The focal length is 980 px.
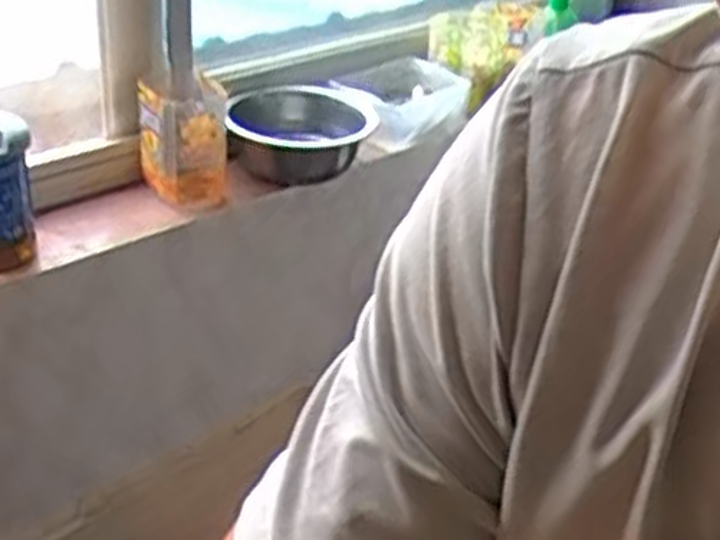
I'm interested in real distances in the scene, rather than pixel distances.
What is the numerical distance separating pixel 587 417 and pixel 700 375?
0.116 feet

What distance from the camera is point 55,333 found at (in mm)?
975

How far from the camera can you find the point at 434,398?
0.317 m

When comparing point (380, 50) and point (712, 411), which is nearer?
point (712, 411)

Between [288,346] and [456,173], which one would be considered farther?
[288,346]

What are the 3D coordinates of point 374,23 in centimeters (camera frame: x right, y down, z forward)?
(2.0, -34.1, 136.0)

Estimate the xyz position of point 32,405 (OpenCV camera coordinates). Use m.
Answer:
(-0.333, 0.138, 0.989)

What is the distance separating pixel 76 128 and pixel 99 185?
7.3 centimetres

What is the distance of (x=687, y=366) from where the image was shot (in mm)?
265

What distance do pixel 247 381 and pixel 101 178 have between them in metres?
0.307

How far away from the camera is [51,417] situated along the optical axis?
3.338 ft

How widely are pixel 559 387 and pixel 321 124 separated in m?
0.901

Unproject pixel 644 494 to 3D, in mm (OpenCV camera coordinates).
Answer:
(80, 63, 279)

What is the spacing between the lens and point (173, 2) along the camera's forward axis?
3.355ft

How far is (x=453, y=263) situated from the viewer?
308 millimetres

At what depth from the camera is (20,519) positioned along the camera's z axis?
40.81 inches

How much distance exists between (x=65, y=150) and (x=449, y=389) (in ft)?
2.810

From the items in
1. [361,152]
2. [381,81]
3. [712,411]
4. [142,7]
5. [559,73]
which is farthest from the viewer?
[381,81]

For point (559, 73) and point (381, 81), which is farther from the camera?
point (381, 81)

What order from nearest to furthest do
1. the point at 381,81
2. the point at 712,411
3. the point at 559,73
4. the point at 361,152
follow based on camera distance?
1. the point at 712,411
2. the point at 559,73
3. the point at 361,152
4. the point at 381,81

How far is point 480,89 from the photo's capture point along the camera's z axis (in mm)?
1287

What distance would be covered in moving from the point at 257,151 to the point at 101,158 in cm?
17.4

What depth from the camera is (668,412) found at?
26.7cm
